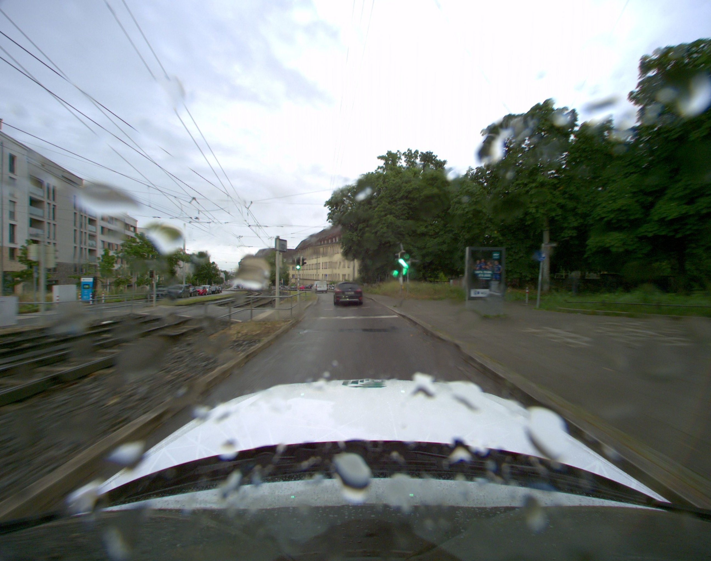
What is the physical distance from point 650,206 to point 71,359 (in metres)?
29.0

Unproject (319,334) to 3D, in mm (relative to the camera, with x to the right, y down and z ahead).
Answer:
(-1150, 1561, 7568)

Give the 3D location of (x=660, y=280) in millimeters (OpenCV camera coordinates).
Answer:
(31979, 154, 28371)

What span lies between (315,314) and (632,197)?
20.2m

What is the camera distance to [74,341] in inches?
301

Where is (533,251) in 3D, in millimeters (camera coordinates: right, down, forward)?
(17590, -2717, 27052)

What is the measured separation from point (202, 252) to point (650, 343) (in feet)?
230

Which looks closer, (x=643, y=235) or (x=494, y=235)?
(x=643, y=235)

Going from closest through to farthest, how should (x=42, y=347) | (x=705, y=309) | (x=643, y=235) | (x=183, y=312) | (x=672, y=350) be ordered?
(x=672, y=350), (x=42, y=347), (x=705, y=309), (x=183, y=312), (x=643, y=235)

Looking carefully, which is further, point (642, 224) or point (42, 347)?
point (642, 224)

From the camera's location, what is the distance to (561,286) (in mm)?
26744

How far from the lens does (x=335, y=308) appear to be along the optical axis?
14897 mm

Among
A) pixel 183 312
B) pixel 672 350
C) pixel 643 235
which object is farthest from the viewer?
pixel 643 235

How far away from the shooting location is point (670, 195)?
14.6 m

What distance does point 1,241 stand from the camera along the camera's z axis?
31.6m

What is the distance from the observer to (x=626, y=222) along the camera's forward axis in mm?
16380

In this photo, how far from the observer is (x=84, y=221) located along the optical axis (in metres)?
48.9

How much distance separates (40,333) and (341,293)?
1183cm

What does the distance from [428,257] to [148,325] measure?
25.0m

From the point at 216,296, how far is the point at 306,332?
25878 millimetres

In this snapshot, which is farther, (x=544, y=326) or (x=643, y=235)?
(x=643, y=235)

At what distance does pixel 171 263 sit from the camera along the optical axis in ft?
110

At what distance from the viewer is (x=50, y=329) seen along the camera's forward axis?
30.5 ft
